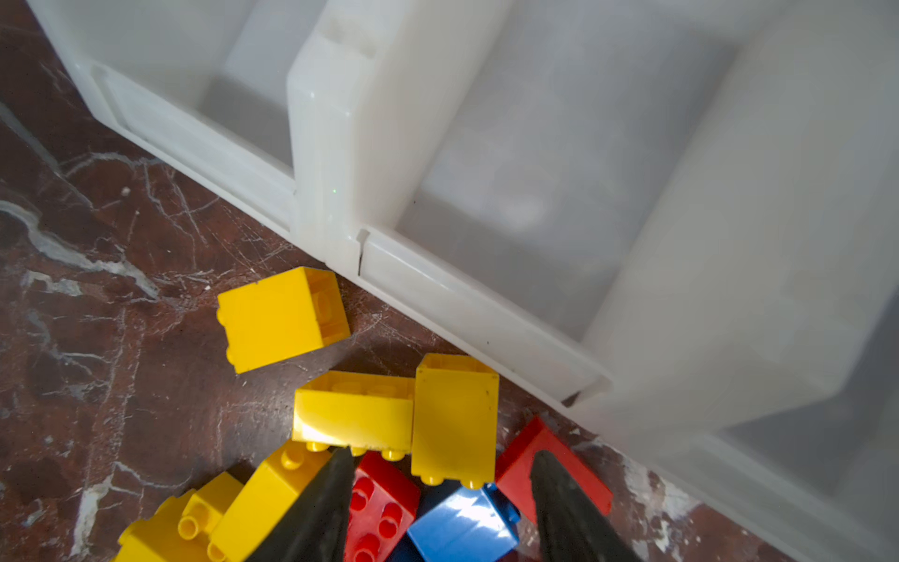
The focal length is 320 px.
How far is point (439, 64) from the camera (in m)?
0.11
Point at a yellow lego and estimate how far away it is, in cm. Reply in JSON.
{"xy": [282, 317], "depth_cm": 12.8}
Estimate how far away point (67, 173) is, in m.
0.17
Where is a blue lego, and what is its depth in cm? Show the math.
Location: (463, 528)
Edge pixels: (414, 521), (516, 521)
Size in pixels = 516 - 414 = 102 px
Real size: about 4.4 cm
Distance from the camera = focal length * real size / size in pixels = 320 * 4.4 / 102 = 13.8 cm
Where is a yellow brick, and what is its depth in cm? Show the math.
Location: (351, 408)
Edge pixels: (294, 408), (412, 420)
Size in pixels = sqrt((412 - 294)^2 + (420 - 408)^2) = 119 px
Real size: about 4.8 cm
Distance from the camera = focal length * real size / size in pixels = 320 * 4.8 / 119 = 12.9 cm
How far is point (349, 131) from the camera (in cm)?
8.1
